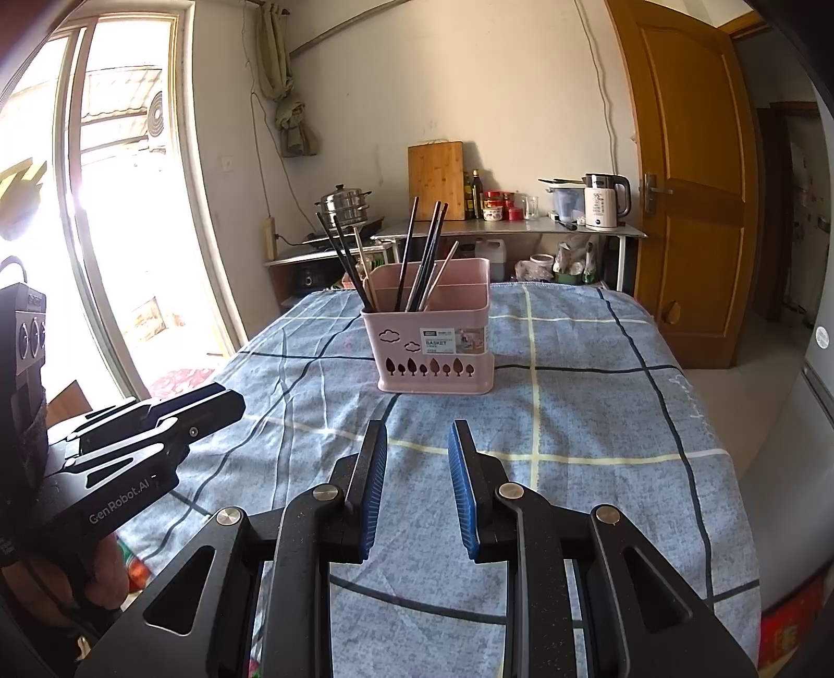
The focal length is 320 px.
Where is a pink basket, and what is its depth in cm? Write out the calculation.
Location: (436, 349)
Edge pixels: (367, 331), (487, 325)
Span in pixels = √((487 - 367)² + (331 - 325)²) = 120 px
Real span ≈ 13.9 cm
Depth = focal length × real span / span in pixels = 320 × 13.9 / 120 = 37.1 cm
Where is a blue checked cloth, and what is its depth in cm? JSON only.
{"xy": [592, 415], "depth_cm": 30.5}
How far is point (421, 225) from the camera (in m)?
1.548
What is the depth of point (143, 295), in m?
2.881
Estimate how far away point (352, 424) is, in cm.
36.1
